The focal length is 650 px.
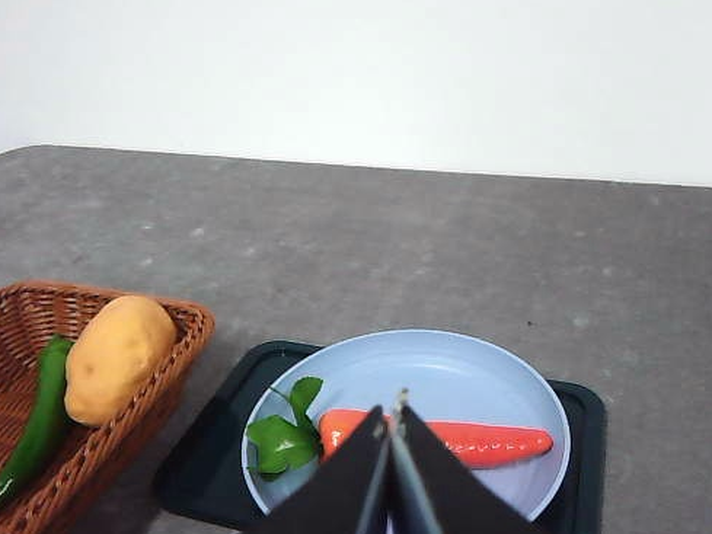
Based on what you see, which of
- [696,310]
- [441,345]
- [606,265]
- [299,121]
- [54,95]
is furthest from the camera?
[54,95]

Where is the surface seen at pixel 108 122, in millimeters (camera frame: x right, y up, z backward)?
(-343, 200, -946)

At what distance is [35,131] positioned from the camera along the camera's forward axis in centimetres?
99.8

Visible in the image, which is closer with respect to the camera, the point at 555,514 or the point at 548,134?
the point at 555,514

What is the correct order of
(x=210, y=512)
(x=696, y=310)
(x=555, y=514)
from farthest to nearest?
(x=696, y=310), (x=210, y=512), (x=555, y=514)

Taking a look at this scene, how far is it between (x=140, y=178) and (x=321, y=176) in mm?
236

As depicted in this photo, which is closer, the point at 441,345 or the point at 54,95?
the point at 441,345

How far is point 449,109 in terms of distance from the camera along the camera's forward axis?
2.498 feet

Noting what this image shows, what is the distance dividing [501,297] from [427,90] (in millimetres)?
306

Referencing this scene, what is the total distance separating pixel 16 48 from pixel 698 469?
95.4 cm

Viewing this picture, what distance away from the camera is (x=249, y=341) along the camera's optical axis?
0.54 metres

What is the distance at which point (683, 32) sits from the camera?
2.085 ft

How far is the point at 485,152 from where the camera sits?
2.527ft

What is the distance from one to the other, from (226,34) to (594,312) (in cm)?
55.1

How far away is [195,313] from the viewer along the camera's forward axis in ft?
1.54

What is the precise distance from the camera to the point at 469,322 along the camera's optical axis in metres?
0.53

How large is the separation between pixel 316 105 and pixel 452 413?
49.9cm

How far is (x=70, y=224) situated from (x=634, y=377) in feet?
2.00

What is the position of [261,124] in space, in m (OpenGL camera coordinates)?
(-0.121, 0.183, -0.859)

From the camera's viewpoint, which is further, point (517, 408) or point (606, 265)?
point (606, 265)

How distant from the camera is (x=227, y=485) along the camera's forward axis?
0.41 m

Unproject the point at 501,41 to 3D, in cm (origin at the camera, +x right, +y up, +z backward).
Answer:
(15.5, 23.9, -70.2)

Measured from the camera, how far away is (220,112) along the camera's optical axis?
2.865 ft
